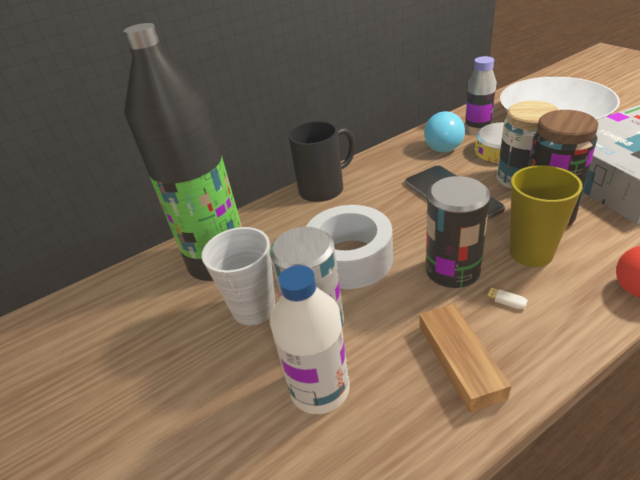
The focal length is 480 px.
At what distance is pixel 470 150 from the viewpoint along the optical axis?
2.684 ft

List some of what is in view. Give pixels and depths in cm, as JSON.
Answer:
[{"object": "plug", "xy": [507, 298], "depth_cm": 54.5}, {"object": "can", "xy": [456, 230], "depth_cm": 51.9}, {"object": "ball", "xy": [444, 132], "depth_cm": 77.6}]

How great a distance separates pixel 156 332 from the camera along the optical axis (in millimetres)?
583

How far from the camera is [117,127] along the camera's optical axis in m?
0.914

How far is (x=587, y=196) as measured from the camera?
68.4 centimetres

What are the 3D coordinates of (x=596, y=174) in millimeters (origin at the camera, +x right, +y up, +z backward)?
(378, 90, -659)

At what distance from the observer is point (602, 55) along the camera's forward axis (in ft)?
3.452

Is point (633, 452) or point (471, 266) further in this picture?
point (633, 452)

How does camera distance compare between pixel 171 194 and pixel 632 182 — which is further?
pixel 632 182

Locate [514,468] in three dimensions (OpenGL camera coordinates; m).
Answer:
(0.478, -0.563, -1.186)

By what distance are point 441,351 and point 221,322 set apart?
0.261 metres

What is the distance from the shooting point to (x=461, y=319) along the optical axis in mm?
514

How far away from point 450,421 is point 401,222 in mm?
309

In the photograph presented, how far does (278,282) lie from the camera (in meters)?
0.498

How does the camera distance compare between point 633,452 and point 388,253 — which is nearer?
point 388,253

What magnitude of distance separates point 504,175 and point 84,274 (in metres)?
0.850

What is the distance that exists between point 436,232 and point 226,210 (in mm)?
255

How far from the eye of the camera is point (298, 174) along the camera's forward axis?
29.15 inches
